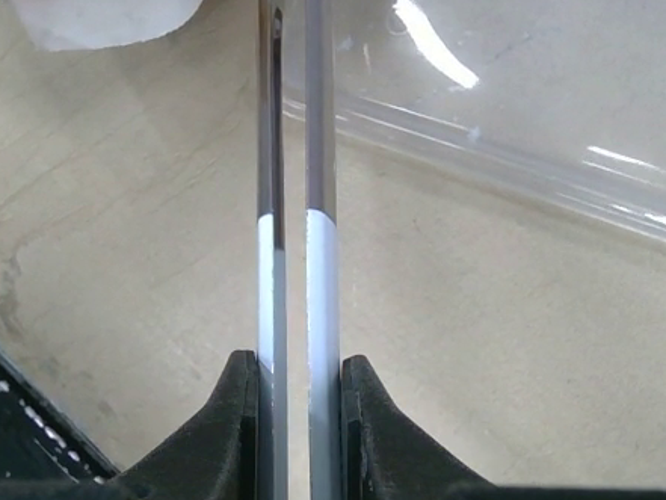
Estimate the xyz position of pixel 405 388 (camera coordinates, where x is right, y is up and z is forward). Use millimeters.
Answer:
(32, -63, 291)

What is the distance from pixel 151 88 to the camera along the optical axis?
318 mm

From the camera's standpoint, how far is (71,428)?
1.036 ft

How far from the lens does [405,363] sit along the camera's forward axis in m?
0.292

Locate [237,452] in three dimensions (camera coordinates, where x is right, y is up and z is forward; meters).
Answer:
(-0.013, -0.028, 0.088)

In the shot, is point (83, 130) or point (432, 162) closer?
point (432, 162)

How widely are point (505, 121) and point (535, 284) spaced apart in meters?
0.072

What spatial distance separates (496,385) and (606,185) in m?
0.098

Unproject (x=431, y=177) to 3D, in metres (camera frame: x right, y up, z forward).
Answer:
(0.043, 0.032, 0.295)

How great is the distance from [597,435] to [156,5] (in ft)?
0.853

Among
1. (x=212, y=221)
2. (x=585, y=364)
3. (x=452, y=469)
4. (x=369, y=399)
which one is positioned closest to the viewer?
(x=452, y=469)

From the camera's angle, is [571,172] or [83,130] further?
[83,130]

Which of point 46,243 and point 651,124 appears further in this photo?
point 46,243

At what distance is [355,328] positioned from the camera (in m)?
0.297

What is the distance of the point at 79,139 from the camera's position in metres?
0.323

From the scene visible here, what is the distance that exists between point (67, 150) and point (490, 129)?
0.203 m

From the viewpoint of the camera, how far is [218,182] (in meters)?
0.310

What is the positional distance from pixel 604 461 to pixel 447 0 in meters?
0.212

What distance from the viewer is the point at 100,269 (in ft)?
1.042

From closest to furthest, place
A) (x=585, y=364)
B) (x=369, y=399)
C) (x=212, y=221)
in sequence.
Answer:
(x=369, y=399) < (x=585, y=364) < (x=212, y=221)

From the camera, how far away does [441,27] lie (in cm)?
29.8

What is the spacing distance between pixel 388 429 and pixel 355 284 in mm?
202

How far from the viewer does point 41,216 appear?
32.4cm
